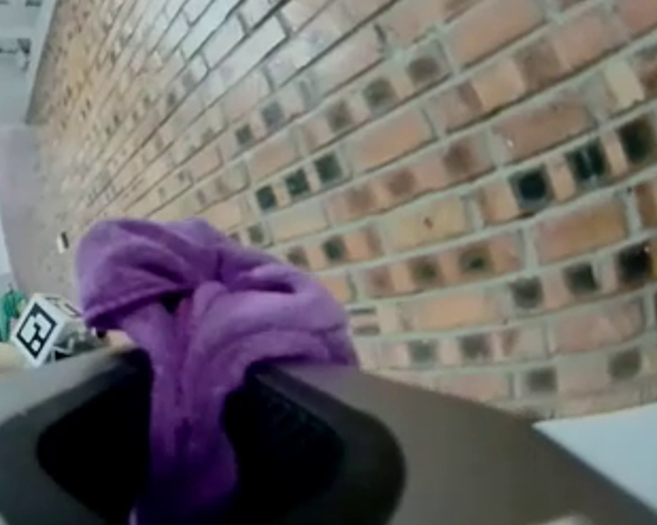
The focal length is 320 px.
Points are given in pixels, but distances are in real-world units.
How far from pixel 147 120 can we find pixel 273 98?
417mm

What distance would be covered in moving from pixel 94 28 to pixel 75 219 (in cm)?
91.2

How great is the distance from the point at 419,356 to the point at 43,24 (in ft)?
6.725

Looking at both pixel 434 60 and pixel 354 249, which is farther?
pixel 354 249

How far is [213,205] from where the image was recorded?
63.5cm

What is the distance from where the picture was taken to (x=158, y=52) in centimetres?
57.0

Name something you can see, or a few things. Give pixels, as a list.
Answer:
- cloth (194, 341)

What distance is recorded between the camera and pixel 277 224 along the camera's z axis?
566 mm

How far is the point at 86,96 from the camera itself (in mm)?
817

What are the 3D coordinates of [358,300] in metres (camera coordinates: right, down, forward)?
(0.047, 0.059, 0.533)

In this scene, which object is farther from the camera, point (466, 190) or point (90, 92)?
point (90, 92)

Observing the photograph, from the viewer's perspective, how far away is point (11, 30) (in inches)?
35.33

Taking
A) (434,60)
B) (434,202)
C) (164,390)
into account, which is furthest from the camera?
(434,202)

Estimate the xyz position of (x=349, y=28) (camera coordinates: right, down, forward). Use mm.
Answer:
(52, -312, 389)

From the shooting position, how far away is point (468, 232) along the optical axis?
1.382 ft

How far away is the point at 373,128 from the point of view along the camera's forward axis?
43.1cm

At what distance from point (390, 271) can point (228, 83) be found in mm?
425

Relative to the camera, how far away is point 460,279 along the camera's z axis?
444 mm
